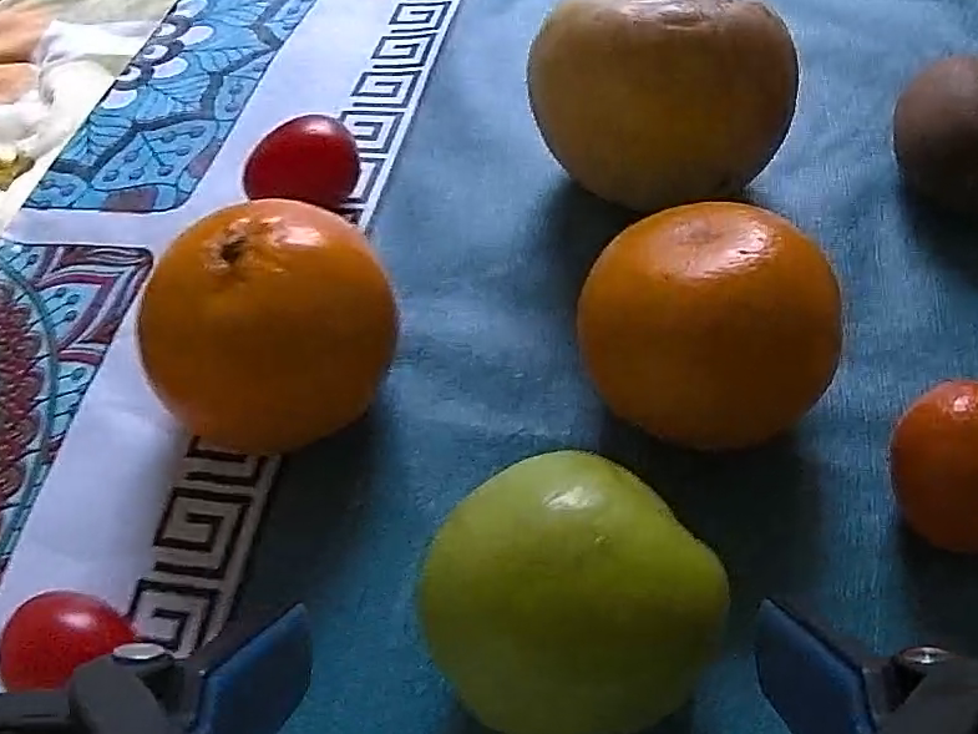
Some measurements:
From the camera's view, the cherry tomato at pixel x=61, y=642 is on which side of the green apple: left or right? left
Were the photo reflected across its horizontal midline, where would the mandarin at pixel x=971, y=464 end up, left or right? right
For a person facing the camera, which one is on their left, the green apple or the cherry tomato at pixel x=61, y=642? the green apple
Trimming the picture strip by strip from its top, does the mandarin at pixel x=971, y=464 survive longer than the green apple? no
